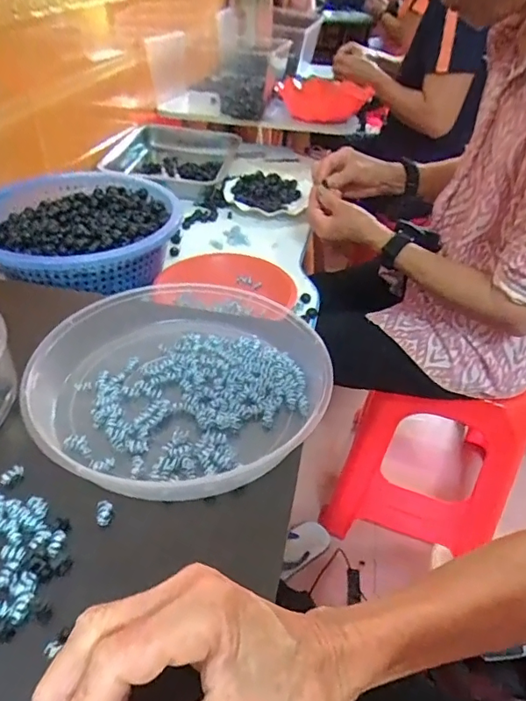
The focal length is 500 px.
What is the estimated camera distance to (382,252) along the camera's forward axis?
74.3 cm

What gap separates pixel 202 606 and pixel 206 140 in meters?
1.218

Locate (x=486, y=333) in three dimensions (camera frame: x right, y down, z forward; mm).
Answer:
(336, -26, 752)

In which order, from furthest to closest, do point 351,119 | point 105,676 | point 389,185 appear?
point 351,119 > point 389,185 > point 105,676

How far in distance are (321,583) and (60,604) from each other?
0.894 m

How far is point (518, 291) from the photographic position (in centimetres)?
62.9

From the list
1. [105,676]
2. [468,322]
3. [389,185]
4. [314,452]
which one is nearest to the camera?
[105,676]

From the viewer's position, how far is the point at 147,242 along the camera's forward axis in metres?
0.660

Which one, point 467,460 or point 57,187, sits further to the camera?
point 467,460

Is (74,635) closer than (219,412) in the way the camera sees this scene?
Yes

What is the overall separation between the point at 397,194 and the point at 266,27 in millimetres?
1553

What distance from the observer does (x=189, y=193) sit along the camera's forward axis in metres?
0.975

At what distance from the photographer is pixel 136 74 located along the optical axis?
4.141 feet

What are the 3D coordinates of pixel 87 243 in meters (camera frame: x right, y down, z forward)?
(-0.224, -0.137, 0.638)

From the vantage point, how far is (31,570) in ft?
0.971

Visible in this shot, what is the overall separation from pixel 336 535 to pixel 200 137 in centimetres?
101.6

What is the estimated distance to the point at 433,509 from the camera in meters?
1.039

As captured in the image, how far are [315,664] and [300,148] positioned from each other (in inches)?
49.38

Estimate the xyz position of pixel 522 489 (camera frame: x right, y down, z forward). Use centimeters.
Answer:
(67.9, 36.4, 131.5)

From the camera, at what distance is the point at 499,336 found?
0.745 m

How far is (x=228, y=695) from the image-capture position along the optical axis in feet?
0.656

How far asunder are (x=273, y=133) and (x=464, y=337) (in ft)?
2.487

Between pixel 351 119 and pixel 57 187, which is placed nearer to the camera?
pixel 57 187
